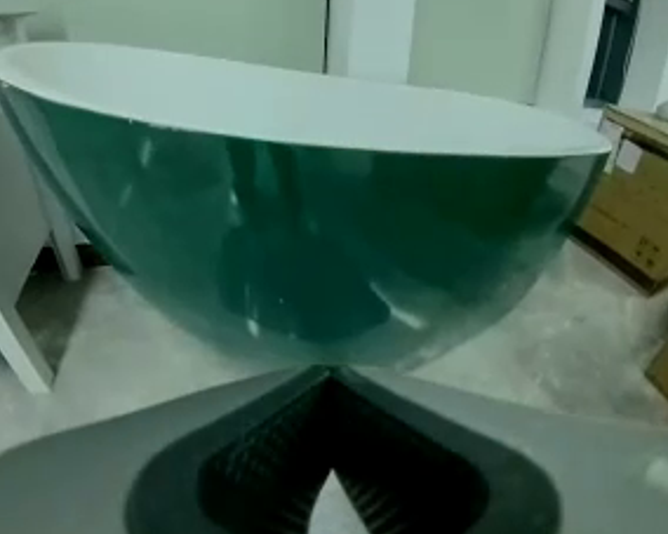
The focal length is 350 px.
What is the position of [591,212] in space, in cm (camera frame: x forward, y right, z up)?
(113.7, 94.1, 15.9)

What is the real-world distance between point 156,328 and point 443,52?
1211 millimetres

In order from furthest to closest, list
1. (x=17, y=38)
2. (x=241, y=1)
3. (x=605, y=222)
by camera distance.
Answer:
(x=605, y=222), (x=241, y=1), (x=17, y=38)

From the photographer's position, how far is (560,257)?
1159mm

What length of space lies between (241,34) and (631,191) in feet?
4.39

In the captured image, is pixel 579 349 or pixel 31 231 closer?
pixel 31 231

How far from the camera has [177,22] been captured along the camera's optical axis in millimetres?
776

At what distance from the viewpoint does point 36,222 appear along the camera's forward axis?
0.71 meters

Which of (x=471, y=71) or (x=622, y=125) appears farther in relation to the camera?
(x=471, y=71)

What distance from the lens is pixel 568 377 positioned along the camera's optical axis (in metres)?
0.78

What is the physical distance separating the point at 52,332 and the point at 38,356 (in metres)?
0.15

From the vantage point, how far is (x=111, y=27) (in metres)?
0.72

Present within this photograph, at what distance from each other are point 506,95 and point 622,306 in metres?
0.88

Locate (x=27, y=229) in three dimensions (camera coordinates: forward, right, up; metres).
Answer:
(0.658, -0.700, 0.054)

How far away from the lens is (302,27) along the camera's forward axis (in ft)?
2.92

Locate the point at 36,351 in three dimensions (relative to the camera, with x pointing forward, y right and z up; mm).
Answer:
(621, -612, -207)

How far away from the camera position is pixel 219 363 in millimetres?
773

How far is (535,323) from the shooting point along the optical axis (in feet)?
3.02

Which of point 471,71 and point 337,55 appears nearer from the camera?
point 337,55

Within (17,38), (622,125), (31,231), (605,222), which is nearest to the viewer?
(17,38)

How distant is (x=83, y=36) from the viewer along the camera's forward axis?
27.91 inches

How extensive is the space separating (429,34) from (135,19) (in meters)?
0.91

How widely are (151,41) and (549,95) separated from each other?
4.756 feet
